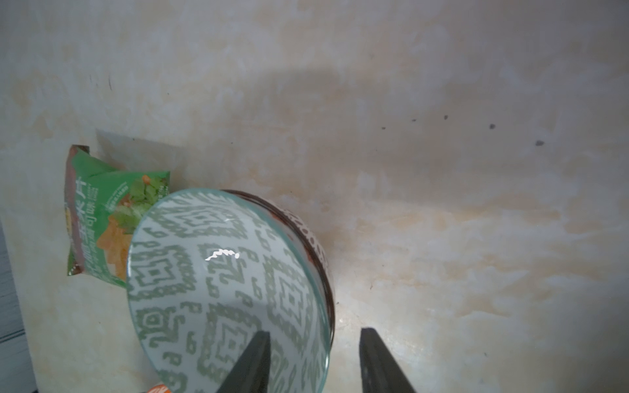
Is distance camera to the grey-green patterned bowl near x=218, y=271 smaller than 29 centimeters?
yes
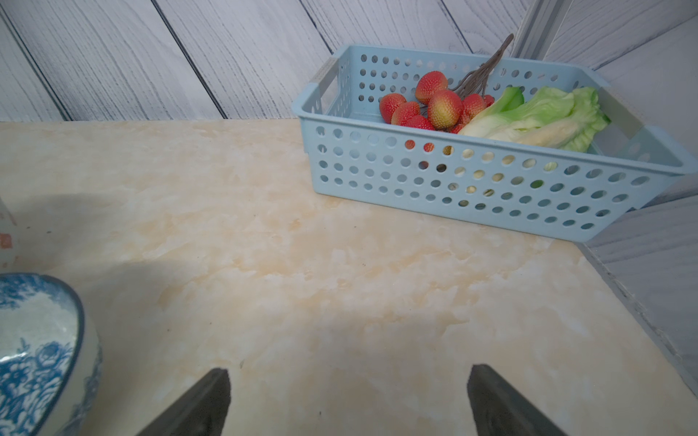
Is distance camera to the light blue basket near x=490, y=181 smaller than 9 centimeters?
no
